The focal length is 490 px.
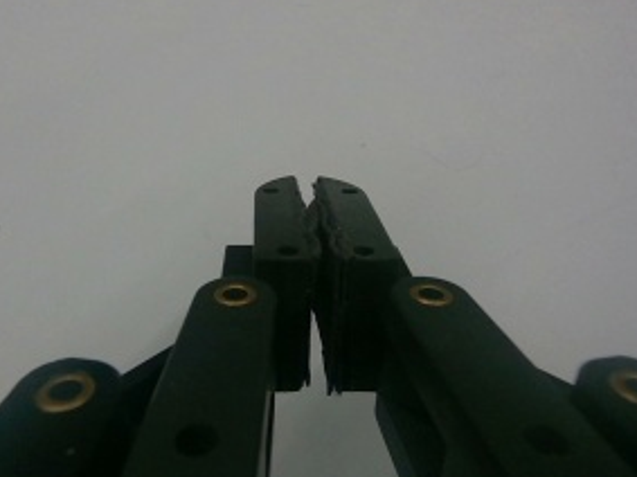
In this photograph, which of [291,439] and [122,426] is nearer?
[122,426]

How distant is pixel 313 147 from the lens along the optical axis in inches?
6.63

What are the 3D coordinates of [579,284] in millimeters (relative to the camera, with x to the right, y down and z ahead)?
(72, 13, 142)

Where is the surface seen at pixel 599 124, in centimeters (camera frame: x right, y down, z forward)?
(9.6, -3.9, 17.6)

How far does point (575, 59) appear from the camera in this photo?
0.20 m

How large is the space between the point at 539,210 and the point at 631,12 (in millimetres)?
118

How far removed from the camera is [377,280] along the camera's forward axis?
84 mm

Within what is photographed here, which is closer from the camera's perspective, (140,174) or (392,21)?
(140,174)

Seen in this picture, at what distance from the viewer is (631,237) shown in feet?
0.49

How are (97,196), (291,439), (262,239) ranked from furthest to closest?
(97,196) > (291,439) > (262,239)

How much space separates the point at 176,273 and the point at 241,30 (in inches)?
4.67

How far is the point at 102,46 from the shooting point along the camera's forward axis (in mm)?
199

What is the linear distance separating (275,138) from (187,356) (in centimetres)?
11.8

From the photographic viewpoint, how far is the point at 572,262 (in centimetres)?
14.5

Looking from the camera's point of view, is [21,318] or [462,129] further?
[462,129]

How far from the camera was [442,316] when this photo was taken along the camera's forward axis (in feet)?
0.24

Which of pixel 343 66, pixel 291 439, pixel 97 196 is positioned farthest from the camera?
pixel 343 66

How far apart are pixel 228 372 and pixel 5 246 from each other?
0.390 feet

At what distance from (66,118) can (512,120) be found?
16.1 cm

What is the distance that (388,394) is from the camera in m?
0.08

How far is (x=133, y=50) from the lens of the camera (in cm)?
19.7

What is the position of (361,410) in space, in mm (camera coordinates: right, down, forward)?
(10, 42, 120)

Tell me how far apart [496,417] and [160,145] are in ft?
0.47
